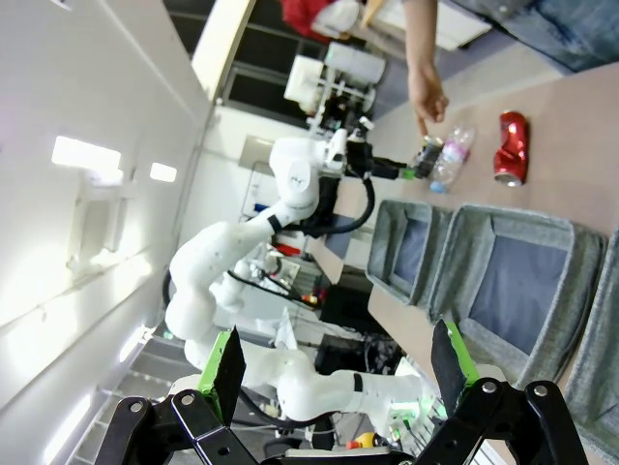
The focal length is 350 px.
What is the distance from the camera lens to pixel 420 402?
0.862 m

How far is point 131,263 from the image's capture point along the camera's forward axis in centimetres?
329.6

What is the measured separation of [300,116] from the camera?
473.4 cm

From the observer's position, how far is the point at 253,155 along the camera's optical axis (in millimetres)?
4750

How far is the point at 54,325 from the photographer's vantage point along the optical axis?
2007mm

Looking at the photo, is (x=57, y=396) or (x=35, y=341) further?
(x=57, y=396)

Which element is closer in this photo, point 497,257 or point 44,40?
point 497,257

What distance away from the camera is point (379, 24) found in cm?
245.9

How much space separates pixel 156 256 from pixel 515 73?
158.59 inches

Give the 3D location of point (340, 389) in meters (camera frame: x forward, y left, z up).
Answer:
(0.847, -0.084, -0.377)

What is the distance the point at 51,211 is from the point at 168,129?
204.4 cm

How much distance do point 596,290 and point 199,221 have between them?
15.917 ft

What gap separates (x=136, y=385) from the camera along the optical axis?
335.5 centimetres

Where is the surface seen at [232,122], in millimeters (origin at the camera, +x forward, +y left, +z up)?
(4704, 1046, 1646)

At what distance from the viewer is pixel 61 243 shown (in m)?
2.049

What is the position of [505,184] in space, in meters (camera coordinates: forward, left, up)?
(0.573, -0.359, 0.102)

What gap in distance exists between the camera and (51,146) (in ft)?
5.721

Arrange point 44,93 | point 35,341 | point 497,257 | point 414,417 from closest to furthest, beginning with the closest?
point 497,257 → point 414,417 → point 44,93 → point 35,341

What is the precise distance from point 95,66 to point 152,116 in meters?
1.195

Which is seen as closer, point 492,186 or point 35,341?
point 492,186

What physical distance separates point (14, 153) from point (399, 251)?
1964mm

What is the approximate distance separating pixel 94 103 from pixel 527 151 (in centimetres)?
261.6

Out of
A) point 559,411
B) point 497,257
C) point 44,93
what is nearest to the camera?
point 559,411
